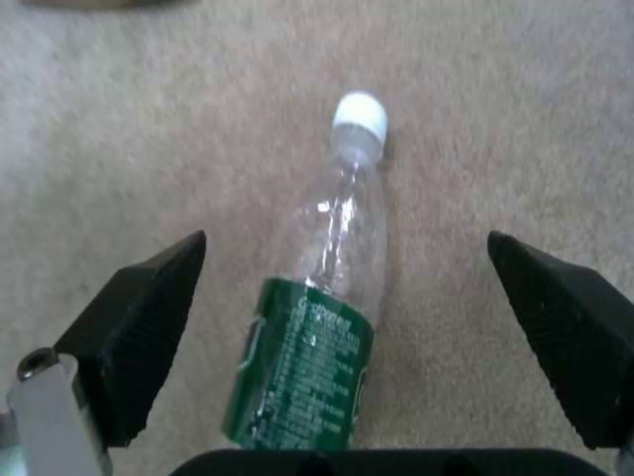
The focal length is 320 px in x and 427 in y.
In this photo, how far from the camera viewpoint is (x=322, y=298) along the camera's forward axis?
143mm

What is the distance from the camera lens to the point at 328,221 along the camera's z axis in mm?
175

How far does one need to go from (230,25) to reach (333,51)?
92 mm

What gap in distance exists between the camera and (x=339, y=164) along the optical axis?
18.5 cm

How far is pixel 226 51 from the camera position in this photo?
262 mm

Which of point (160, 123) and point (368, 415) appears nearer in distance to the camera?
point (368, 415)

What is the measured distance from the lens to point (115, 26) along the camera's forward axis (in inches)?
11.42

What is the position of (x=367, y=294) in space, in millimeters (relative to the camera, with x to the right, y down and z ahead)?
(26, 22, 166)

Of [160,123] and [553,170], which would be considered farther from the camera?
[160,123]

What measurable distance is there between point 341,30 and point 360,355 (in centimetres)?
19.1

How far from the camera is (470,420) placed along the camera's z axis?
16.9 centimetres

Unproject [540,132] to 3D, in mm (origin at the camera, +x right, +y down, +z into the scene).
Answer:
(142, -50, 203)

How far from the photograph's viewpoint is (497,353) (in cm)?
17.5

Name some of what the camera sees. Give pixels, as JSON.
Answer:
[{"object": "small clear plastic bottle", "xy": [317, 318]}]

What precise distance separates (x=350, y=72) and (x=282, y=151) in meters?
0.067

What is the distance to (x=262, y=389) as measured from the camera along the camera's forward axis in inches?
5.43

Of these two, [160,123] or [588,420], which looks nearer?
[588,420]

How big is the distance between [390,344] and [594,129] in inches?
6.37
